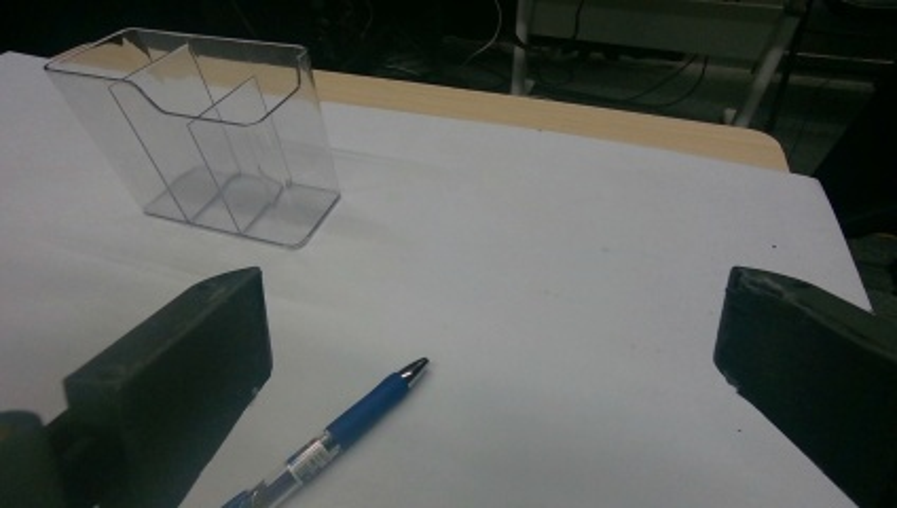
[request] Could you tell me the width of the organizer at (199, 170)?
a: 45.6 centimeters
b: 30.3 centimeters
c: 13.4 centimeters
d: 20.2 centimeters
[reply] c
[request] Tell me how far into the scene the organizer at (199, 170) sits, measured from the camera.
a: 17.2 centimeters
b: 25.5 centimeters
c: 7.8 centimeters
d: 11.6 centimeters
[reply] b
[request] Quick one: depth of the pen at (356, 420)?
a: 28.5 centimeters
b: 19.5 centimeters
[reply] b
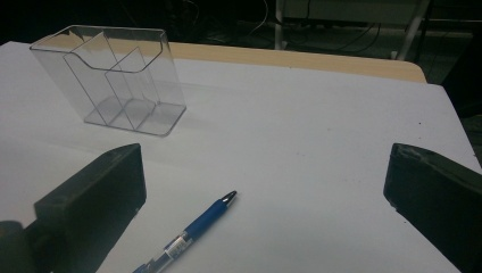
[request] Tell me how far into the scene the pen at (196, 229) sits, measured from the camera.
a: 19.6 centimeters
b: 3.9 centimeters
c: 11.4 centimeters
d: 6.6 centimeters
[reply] a
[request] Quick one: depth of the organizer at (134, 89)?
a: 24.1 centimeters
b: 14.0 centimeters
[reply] a
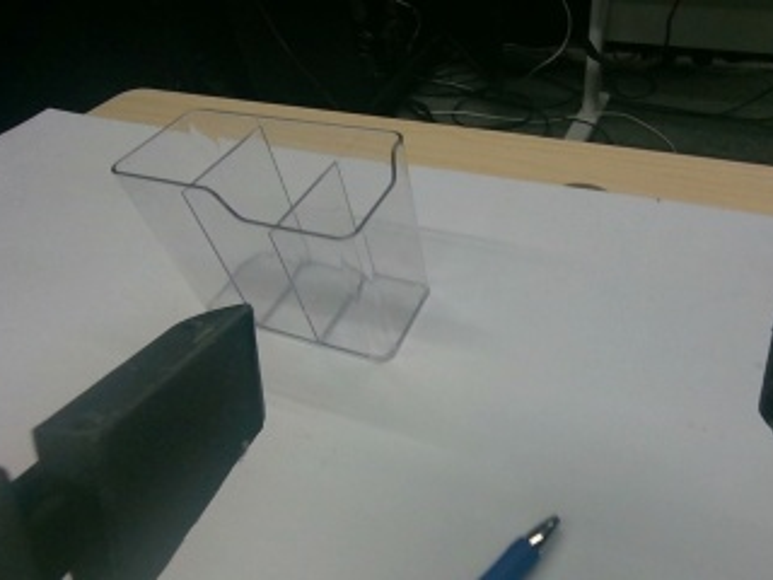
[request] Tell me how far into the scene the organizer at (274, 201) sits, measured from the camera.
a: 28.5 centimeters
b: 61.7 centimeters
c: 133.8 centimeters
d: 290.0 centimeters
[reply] a
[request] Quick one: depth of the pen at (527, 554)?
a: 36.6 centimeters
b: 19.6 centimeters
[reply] b
